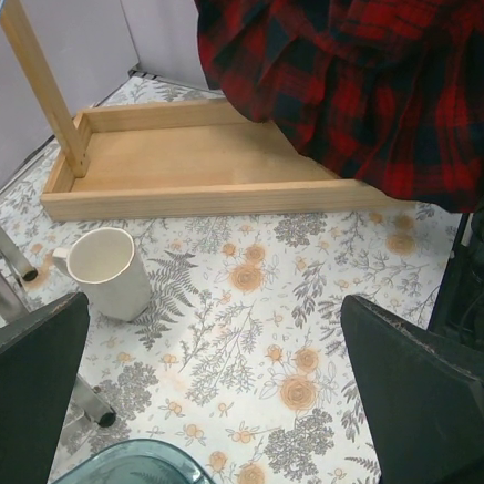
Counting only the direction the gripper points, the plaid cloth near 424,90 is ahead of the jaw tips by 14.0 inches.
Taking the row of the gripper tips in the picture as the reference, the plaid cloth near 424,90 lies above it.
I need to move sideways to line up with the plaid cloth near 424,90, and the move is 8.8 inches to the right.
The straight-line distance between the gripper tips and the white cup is 16.3 inches.
